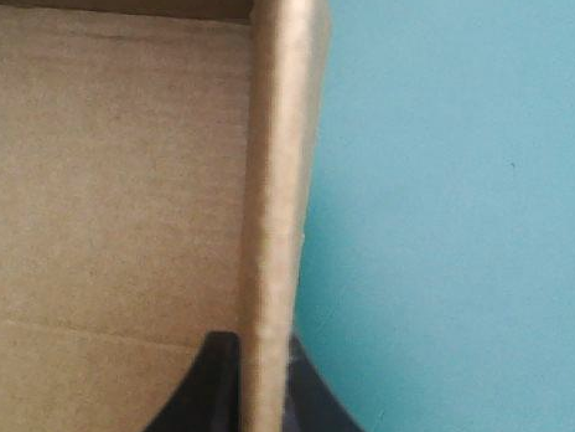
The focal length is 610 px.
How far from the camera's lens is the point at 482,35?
0.974 feet

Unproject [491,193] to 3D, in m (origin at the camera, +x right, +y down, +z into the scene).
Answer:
(0.091, -0.010, 0.283)

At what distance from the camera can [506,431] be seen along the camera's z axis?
0.27 meters

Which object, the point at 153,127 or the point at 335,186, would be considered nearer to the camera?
the point at 153,127

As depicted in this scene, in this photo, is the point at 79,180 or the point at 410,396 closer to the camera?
the point at 79,180

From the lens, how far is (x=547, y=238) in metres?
0.28

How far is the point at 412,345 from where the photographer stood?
10.76 inches

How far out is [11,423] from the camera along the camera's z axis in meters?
0.17

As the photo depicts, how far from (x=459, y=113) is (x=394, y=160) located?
3.7 centimetres

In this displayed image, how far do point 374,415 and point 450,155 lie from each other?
12.1 centimetres

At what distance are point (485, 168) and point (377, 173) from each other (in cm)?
4.8

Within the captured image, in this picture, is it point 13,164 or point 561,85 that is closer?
point 13,164

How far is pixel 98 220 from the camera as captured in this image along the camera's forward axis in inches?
6.73

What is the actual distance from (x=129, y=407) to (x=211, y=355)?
8.2cm

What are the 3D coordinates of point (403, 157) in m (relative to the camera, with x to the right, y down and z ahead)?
(0.054, -0.027, 0.289)

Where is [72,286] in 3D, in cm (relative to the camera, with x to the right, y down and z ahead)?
(-6.2, 2.0, 17.2)

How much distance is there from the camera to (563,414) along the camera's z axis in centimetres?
26.4

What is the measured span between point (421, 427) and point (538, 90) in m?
0.16

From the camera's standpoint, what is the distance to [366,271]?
0.28 meters

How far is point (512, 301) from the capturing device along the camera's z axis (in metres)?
0.27

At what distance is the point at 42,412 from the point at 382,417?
150mm
